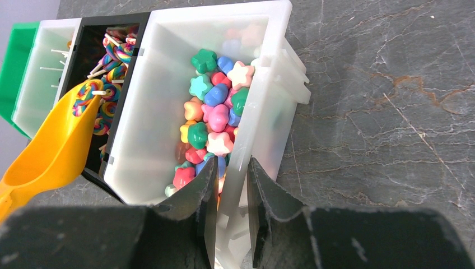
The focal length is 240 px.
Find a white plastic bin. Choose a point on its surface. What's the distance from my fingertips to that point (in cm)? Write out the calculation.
Where the fingertips would meet: pixel (233, 162), depth ≈ 15.0 cm
White plastic bin: pixel (38, 96), depth ≈ 33.2 cm
Forward = object depth - fingertip depth = 33.2 - 15.0 = 18.2 cm
Right of the fingertips ≈ -27.2 cm
Down from the fingertips ≈ -7.0 cm
Straight-line distance = sqrt(forward^2 + right^2 + down^2) = sqrt(18.2^2 + (-27.2)^2 + (-7.0)^2) = 33.5 cm
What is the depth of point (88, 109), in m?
0.23
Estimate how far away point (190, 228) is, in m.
0.06
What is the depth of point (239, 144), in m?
0.13
